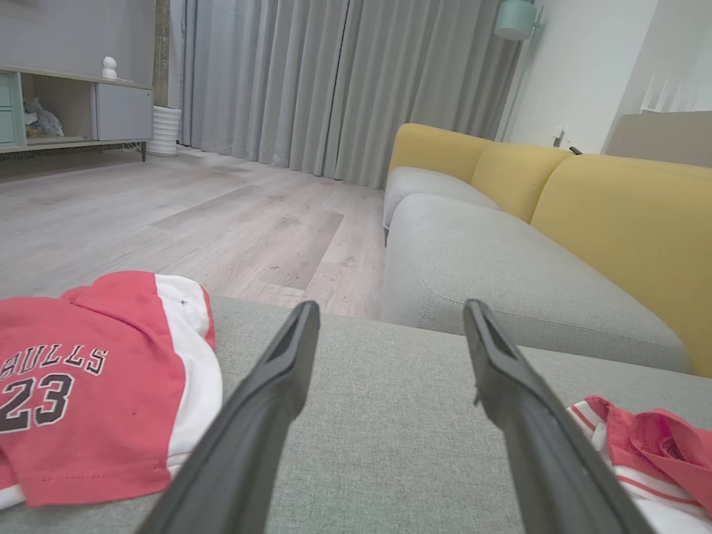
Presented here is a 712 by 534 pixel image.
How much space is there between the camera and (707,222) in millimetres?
694

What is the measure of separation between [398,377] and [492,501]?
123 mm

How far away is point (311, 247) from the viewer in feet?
5.55

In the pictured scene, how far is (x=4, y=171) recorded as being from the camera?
1.87 m

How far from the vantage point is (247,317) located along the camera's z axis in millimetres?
385

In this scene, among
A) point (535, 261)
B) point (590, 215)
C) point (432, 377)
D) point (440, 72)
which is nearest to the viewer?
point (432, 377)

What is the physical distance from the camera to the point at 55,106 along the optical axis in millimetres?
2118

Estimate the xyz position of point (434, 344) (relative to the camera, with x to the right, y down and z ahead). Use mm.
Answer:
(86, 85, 389)

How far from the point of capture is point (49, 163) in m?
2.15

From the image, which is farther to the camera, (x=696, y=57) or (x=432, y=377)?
(x=696, y=57)

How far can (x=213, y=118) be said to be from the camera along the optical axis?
11.653ft

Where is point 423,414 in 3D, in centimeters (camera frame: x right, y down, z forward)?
(5.1, 11.3, 27.0)

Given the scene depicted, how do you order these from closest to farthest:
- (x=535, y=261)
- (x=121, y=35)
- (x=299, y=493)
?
(x=299, y=493) < (x=535, y=261) < (x=121, y=35)

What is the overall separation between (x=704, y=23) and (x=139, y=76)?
11.217 feet

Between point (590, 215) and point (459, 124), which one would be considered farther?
point (459, 124)

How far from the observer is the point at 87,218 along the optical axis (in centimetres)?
151.3

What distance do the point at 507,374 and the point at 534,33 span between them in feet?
12.31

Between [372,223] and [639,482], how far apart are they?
2.15 meters

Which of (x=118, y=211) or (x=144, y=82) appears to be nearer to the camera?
(x=118, y=211)

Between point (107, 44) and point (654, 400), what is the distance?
3286 mm

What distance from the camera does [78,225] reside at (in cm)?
142.7

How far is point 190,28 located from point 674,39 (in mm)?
3550

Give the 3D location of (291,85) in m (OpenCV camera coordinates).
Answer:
(-0.583, -1.649, 3.408)
